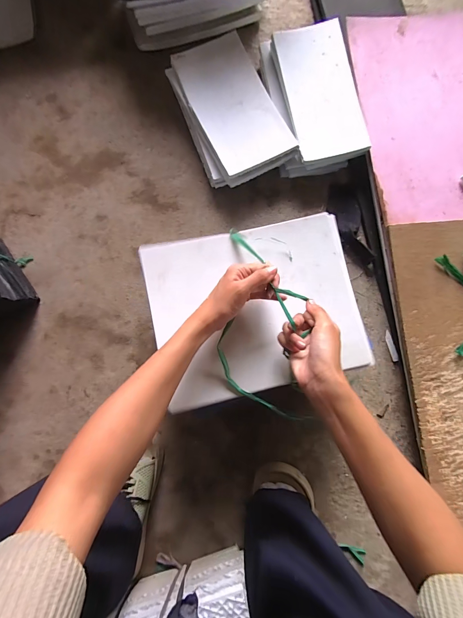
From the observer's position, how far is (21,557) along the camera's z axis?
182mm

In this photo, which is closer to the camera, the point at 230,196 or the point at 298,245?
the point at 298,245

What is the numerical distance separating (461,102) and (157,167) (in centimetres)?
65.1

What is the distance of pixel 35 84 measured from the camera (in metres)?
0.663

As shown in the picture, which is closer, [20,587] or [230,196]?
[20,587]

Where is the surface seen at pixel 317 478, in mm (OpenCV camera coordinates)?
(159, 311, 541)

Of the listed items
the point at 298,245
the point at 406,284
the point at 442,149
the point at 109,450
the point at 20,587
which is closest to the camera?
the point at 20,587

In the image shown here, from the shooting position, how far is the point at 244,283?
13.53 inches

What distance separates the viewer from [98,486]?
9.82 inches

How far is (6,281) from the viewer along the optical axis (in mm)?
516

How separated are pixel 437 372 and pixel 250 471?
0.373 m

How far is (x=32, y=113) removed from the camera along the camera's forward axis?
2.121 feet

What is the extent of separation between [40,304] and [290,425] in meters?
0.533

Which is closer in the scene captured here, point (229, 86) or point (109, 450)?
point (109, 450)

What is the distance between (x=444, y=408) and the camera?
500mm

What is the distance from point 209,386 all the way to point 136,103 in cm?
64.9

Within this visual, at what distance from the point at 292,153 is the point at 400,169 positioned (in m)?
0.216

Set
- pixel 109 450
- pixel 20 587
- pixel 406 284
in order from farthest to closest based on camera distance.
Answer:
1. pixel 406 284
2. pixel 109 450
3. pixel 20 587

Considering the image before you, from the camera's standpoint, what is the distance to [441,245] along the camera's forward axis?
0.549 meters

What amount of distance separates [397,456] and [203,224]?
50.3 centimetres

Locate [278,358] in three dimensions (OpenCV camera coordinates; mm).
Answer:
(64, 68, 403)

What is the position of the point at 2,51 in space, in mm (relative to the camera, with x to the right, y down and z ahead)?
(-523, -586, 671)

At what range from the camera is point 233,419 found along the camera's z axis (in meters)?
0.549
